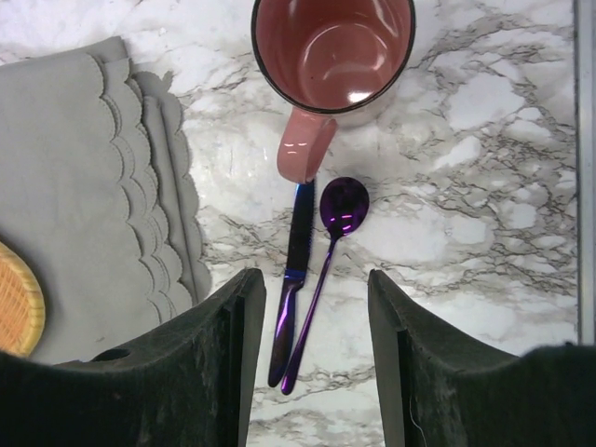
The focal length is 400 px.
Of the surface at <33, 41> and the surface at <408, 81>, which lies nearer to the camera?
the surface at <408, 81>

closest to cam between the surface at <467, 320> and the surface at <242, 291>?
the surface at <242, 291>

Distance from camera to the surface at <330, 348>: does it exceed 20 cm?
yep

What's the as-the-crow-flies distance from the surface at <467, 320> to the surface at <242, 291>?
28 cm

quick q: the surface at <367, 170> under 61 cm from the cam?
yep

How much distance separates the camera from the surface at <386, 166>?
33 cm

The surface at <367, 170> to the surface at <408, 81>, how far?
8 cm

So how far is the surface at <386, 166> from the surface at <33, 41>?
32 cm

